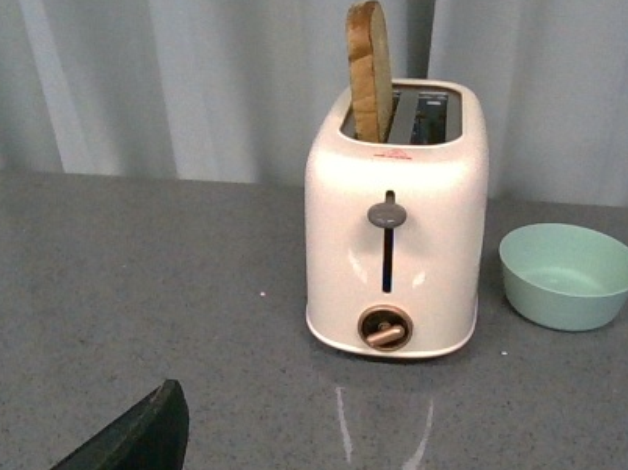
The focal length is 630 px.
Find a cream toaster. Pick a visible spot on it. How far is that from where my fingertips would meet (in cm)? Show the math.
Where the fingertips would meet: pixel (428, 407), depth ≈ 10.2 cm
Cream toaster: pixel (394, 205), depth ≈ 38.8 cm
Ahead = object depth - fingertip depth = 38.8 - 10.2 = 28.6 cm
Right of the fingertips ≈ 0.4 cm
Down from the fingertips ≈ -6.5 cm
Straight-line distance = sqrt(ahead^2 + right^2 + down^2) = sqrt(28.6^2 + 0.4^2 + (-6.5)^2) = 29.3 cm
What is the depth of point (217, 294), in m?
0.56
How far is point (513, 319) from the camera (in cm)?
52.9
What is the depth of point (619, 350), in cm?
49.7
